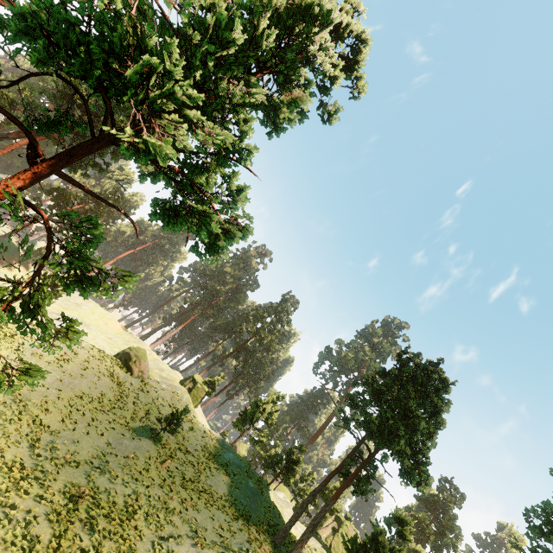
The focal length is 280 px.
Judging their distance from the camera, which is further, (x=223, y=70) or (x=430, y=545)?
(x=430, y=545)

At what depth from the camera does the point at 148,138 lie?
13.3ft

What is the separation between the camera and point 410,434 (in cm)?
2692

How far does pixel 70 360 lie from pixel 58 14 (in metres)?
27.6

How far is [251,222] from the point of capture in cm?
898

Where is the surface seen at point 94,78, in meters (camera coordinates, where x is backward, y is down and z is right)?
(-5.98, -4.29, -3.93)

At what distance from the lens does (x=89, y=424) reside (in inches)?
815

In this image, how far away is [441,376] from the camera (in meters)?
30.2

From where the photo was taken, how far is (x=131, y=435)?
73.0 feet

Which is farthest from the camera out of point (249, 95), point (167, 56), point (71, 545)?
point (71, 545)

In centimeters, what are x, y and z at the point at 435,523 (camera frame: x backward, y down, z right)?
(-5206, 4645, 2985)

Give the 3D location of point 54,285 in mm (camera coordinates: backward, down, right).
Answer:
(-33750, 1107, -27053)

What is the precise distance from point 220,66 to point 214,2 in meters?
1.29

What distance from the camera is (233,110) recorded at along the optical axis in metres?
7.90

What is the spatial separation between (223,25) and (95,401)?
1079 inches

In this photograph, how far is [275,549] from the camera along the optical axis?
75.2 feet

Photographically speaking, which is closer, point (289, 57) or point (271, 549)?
point (289, 57)

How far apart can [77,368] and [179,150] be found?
25464 millimetres

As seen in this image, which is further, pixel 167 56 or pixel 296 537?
pixel 296 537

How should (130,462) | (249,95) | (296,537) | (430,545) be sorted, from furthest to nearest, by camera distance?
(430,545), (296,537), (130,462), (249,95)

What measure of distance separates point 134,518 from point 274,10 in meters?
23.6

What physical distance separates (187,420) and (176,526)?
1558cm

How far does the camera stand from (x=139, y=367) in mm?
32188
